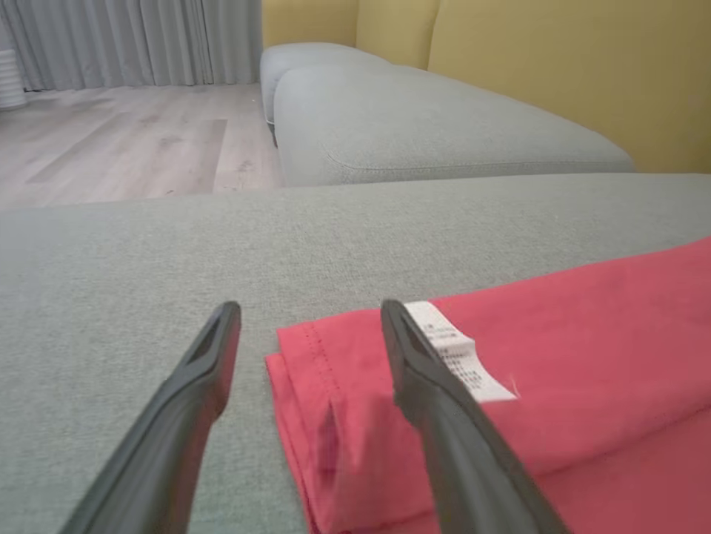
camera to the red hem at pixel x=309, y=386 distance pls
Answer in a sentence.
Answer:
From the look of it, the red hem at pixel x=309, y=386 is 14.0 cm from the camera.
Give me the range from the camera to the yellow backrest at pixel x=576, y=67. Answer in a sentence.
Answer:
The yellow backrest at pixel x=576, y=67 lies at roughly 83.9 cm from the camera.
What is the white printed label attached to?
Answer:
The white printed label is on the red cloth.
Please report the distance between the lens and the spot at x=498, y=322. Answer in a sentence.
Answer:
The distance from the camera to the spot at x=498, y=322 is 18.5 cm.
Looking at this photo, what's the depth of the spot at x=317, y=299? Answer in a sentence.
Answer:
The camera is separated from the spot at x=317, y=299 by 20.4 cm.
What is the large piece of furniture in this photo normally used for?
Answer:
Sitting or lounging on.
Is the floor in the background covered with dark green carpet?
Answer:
No, it's pale wood-look planks.
